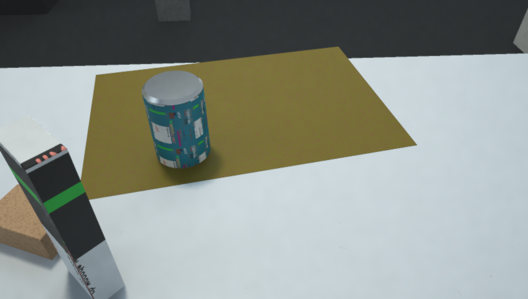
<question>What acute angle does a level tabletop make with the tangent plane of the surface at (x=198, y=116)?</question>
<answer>about 90 deg</answer>
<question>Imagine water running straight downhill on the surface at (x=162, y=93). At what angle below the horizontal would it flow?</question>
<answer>about 0 deg</answer>
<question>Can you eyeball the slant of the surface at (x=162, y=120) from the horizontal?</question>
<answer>about 90 deg</answer>
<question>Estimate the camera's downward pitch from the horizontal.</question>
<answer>about 41 deg</answer>
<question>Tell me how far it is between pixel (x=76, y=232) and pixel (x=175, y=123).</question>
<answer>about 18.9 cm</answer>
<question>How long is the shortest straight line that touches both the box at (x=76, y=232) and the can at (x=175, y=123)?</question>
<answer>about 14.2 cm</answer>
